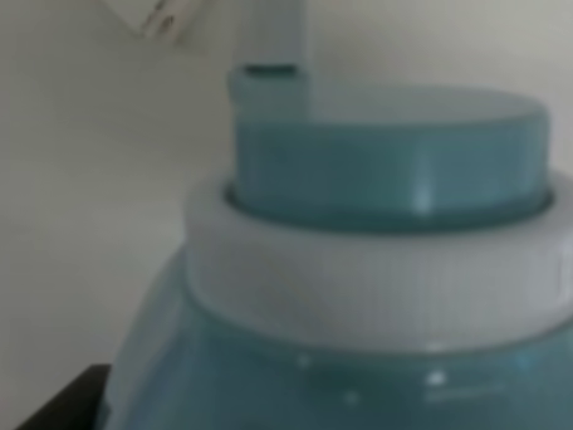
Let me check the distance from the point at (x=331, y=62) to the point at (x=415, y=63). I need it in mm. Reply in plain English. distance from the point at (x=331, y=62) to the point at (x=415, y=63) is roughly 23 millimeters
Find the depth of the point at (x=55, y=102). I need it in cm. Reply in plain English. The point at (x=55, y=102) appears at a camera distance of 22.2 centimeters.
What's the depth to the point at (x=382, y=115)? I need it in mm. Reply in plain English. The point at (x=382, y=115) lies at roughly 213 millimeters from the camera.
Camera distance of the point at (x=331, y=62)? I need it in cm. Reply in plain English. Looking through the camera, the point at (x=331, y=62) is about 20.5 centimeters away.
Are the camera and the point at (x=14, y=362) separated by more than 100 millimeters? Yes
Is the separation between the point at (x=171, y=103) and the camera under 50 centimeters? Yes
